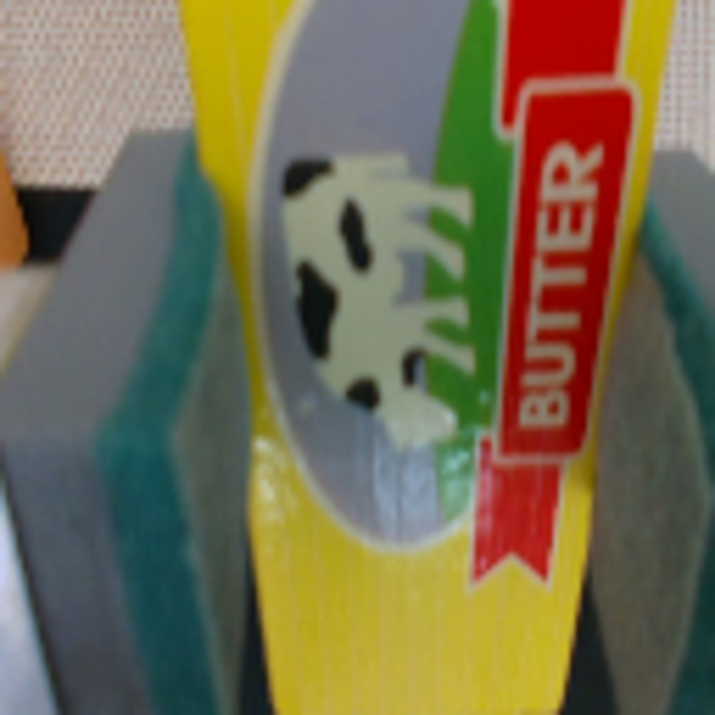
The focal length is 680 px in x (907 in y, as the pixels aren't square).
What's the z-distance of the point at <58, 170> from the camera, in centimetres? About 19.5 centimetres.
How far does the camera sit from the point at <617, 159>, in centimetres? The camera is 6.5 centimetres from the point at <617, 159>.
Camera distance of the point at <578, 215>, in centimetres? Roughly 6.7 centimetres.
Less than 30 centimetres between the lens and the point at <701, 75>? yes
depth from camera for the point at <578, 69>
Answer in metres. Looks like 0.062 metres.
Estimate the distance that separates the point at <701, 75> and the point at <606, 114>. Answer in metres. My estimate is 0.153 metres.
